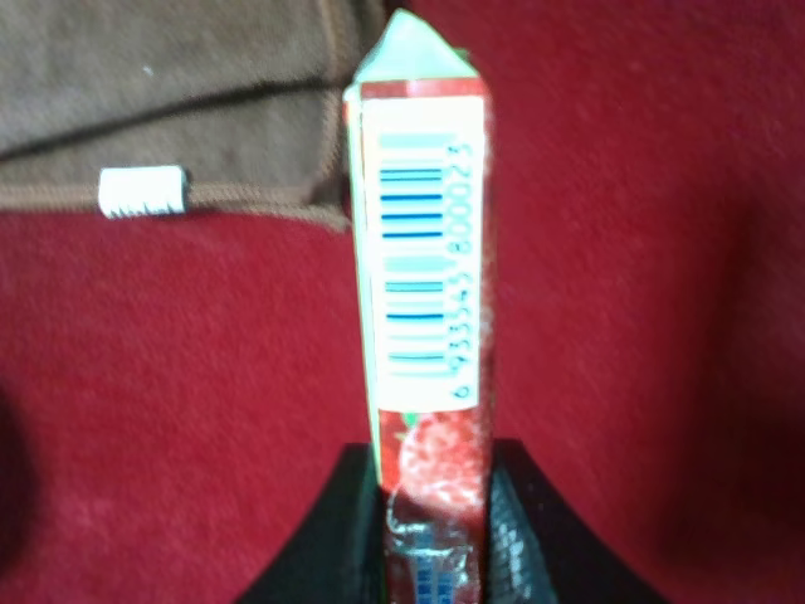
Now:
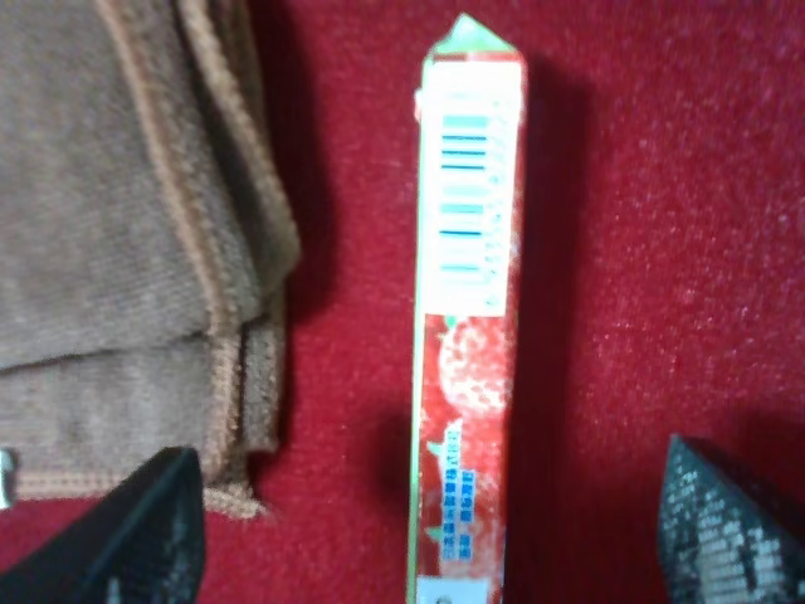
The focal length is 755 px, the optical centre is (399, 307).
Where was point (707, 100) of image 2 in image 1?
out of view
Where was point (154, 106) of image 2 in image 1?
out of view
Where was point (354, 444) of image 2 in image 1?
hidden
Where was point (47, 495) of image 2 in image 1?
[210, 200]
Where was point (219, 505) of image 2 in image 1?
[322, 220]
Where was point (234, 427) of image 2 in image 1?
[337, 156]
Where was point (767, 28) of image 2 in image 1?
out of view
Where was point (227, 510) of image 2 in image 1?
[326, 224]
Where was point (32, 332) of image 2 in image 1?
[219, 65]
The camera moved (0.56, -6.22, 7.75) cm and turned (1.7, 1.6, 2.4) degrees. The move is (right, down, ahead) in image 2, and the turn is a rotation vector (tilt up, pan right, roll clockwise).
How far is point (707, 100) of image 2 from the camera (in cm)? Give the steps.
In image 1: out of view, so can't triangulate
Depth by eye ≈ 13.4 cm
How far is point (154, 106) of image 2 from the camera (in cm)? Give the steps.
In image 1: out of view, so can't triangulate
Depth by eye ≈ 12.1 cm
